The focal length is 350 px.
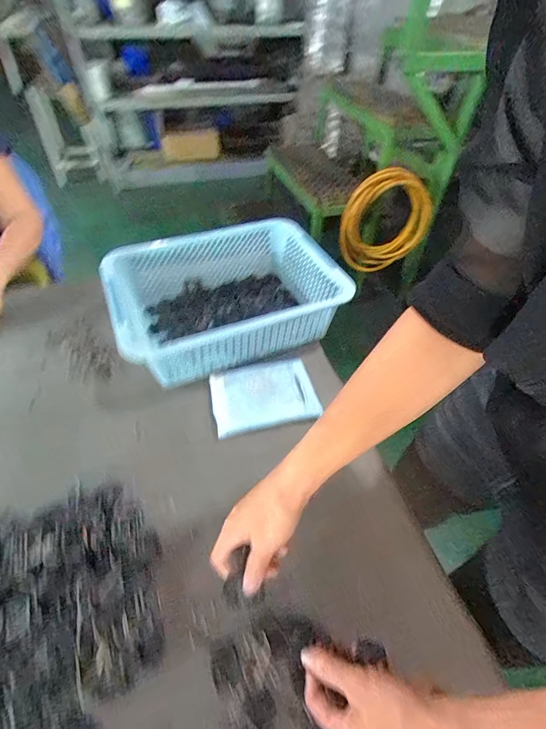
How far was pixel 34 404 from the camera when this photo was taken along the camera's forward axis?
1.883ft

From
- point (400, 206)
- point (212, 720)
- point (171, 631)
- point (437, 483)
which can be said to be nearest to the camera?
point (212, 720)

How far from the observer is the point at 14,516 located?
1.442 feet

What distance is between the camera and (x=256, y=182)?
251.4 cm

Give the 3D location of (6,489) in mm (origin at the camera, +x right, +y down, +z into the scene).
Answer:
(-347, 163, 454)

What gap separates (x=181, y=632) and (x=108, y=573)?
0.105 m

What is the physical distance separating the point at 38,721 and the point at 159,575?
0.146 metres

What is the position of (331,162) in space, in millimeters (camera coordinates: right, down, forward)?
(402, -1385, 2391)

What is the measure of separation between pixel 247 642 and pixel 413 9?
5.622 ft

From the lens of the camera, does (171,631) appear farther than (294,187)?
No

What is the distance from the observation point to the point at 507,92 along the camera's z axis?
0.179 m

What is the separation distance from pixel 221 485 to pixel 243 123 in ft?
8.707

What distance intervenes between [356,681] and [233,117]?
112.79 inches

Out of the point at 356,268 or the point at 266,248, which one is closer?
the point at 266,248

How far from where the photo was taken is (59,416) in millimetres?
583

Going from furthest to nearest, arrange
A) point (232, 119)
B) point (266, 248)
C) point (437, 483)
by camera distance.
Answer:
point (232, 119) > point (266, 248) > point (437, 483)

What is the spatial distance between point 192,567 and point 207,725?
0.135 meters

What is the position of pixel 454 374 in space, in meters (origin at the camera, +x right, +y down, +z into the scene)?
(0.161, 0.009, 0.309)

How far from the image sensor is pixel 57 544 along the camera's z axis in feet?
1.335

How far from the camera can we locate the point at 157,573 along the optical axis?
404 mm

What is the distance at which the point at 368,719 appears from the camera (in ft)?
0.836

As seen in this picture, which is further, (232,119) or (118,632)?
(232,119)

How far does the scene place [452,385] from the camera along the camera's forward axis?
1.039 ft
